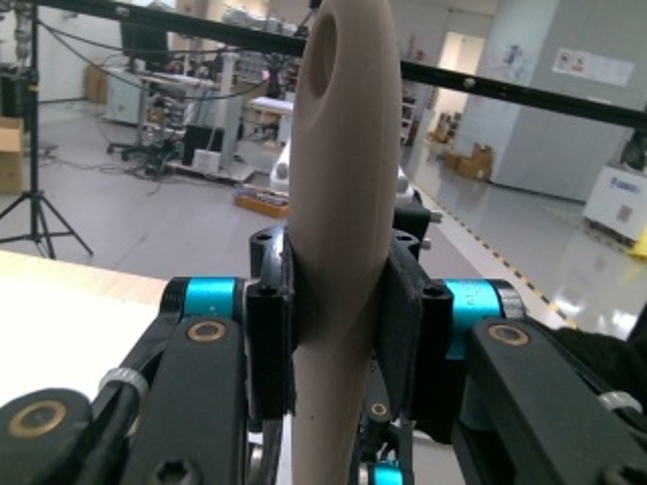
Question: Checking: how far is the spatula seen at (344, 182) from my camera right now?
Answer: About 0.08 m.

Question: Looking at this photo, is the spot at pixel (470, 83) or the spot at pixel (453, 112) farther from where the picture was taken?
Answer: The spot at pixel (453, 112).

Question: Along the viewing direction, how far away is the spot at pixel (399, 253)?
Answer: About 0.09 m.

Question: Quick one: depth of the spot at pixel (176, 148)?
Answer: About 3.47 m.

Question: If I'm looking through this camera, how far away is the spot at pixel (63, 108)?
Answer: About 4.57 m.

Question: How far back from the lens is the spot at pixel (439, 132)?
Answer: About 5.38 m.

Question: i need the depth for the spot at pixel (340, 23)
Answer: About 0.08 m.

Question: Compute the norm of the vector from the spatula seen at (344, 182) to the spot at pixel (399, 253).
Answer: About 0.02 m.

